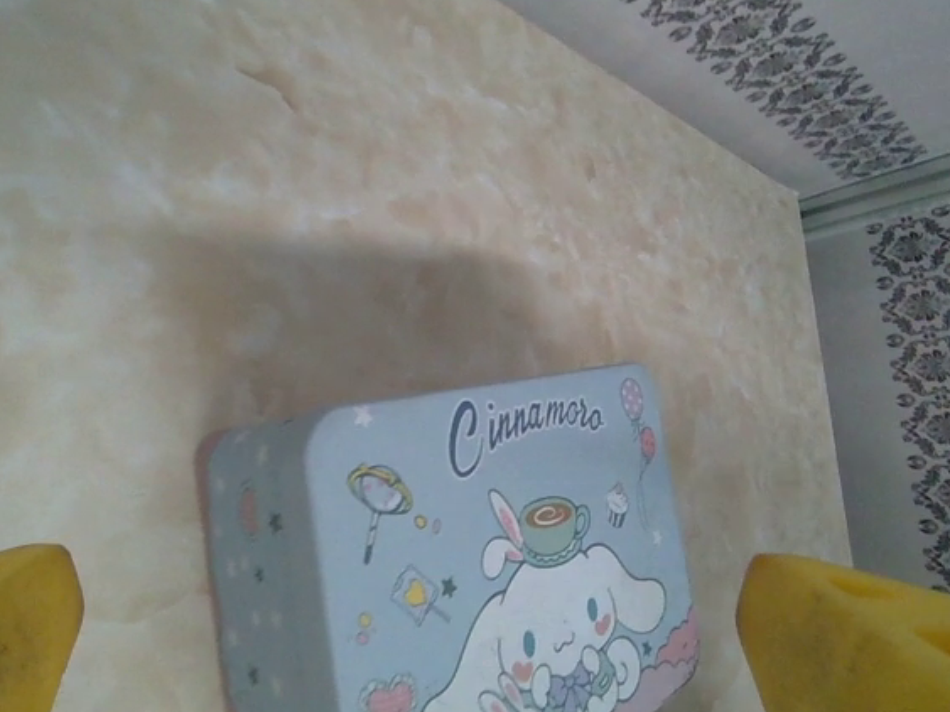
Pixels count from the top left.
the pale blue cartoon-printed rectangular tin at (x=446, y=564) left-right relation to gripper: Right
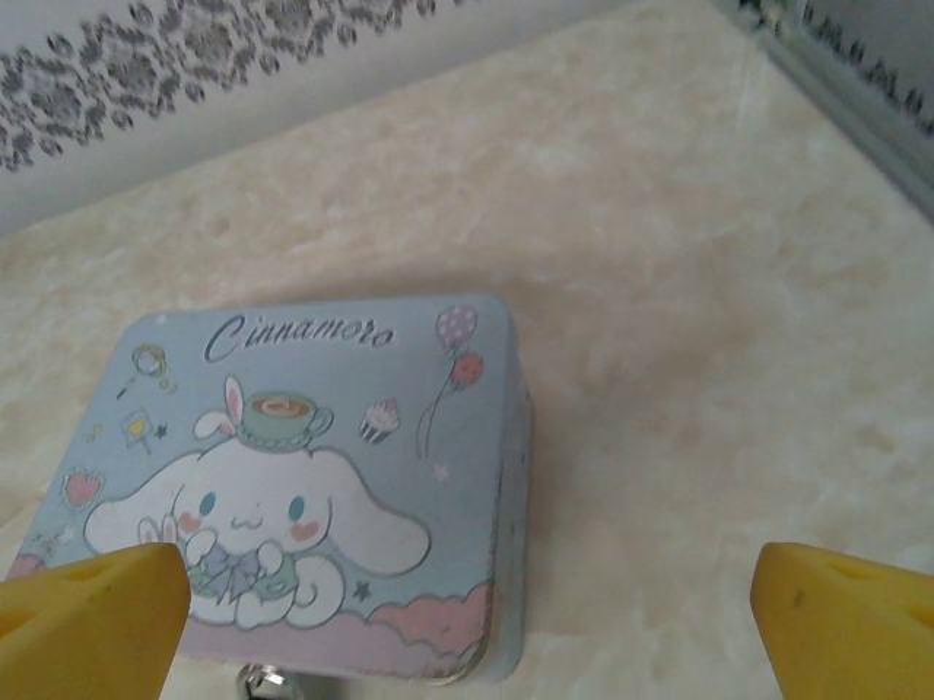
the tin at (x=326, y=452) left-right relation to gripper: Left
